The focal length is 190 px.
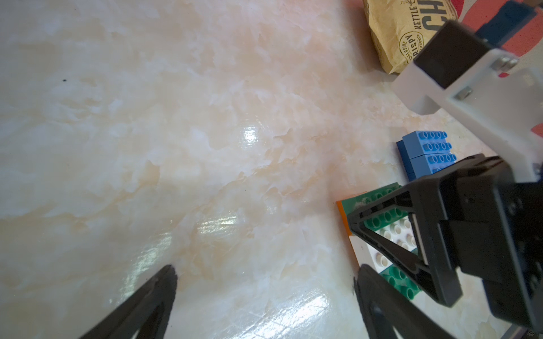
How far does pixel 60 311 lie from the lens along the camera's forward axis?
0.388ft

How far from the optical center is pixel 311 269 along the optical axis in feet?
0.611

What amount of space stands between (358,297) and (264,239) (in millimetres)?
95

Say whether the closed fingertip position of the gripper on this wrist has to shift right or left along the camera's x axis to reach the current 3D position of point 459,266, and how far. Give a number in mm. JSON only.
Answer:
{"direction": "right", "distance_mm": 104}

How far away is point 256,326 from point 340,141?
0.207 meters

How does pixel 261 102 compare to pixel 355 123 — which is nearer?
pixel 261 102

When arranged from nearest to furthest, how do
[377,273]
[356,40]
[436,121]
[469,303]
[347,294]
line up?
1. [377,273]
2. [347,294]
3. [469,303]
4. [356,40]
5. [436,121]

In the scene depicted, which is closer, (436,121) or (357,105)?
(357,105)

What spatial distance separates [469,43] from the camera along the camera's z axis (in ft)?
0.349

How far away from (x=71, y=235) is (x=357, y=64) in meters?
0.392

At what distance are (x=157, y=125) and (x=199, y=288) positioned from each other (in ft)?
0.441

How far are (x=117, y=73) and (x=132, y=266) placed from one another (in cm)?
15.5

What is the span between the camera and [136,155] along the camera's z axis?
15.8 centimetres

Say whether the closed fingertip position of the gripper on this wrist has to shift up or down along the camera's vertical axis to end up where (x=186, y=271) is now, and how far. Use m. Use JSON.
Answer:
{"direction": "down", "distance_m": 0.027}

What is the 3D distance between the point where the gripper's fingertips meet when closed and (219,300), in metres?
0.084

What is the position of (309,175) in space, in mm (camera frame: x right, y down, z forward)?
(46, 10, 216)

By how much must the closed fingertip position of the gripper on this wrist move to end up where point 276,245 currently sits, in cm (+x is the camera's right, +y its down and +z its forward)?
(0.7, 2.0, 8.5)

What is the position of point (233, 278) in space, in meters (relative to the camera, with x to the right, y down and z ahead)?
(-0.029, 0.088, 0.159)

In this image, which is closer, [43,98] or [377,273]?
[377,273]

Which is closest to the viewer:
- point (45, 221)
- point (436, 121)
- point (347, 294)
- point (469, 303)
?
point (45, 221)

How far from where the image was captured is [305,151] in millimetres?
224

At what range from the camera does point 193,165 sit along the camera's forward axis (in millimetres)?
173

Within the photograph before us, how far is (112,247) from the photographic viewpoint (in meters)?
0.136

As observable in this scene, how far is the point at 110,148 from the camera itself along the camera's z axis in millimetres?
153

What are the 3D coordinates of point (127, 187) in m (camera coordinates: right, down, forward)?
(-0.111, 0.016, 0.150)

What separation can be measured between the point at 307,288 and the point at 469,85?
0.604 feet

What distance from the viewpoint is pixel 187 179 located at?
168 millimetres
